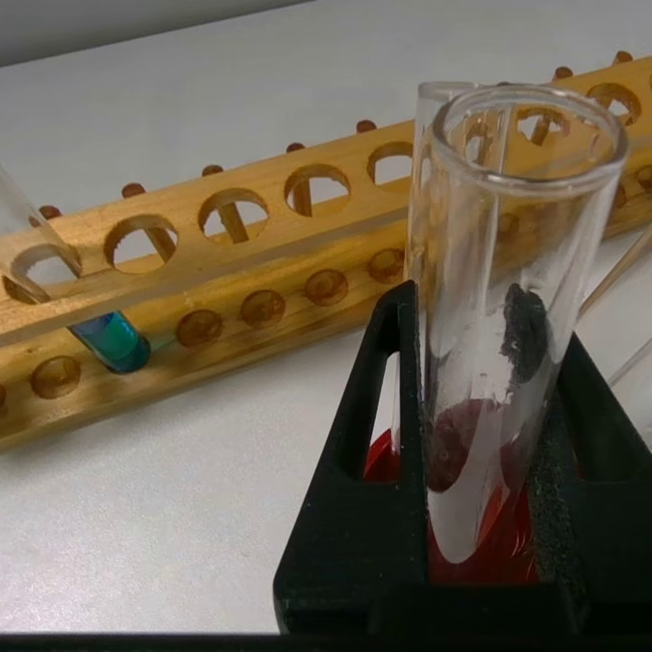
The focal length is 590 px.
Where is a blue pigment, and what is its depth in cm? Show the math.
Position in the image: (107, 333)
Edges: (96, 356), (130, 323)
Size in the image = √((130 - 96)² + (356 - 323)²) = 47 px
Physical size ≈ 1.8 cm
Depth = focal length × physical size / size in the image = 590 × 1.8 / 47 = 22.6 cm
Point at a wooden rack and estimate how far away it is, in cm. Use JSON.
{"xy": [252, 291], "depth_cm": 26.2}
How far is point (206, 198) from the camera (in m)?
0.192
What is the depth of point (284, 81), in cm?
33.3
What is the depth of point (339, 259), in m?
0.270
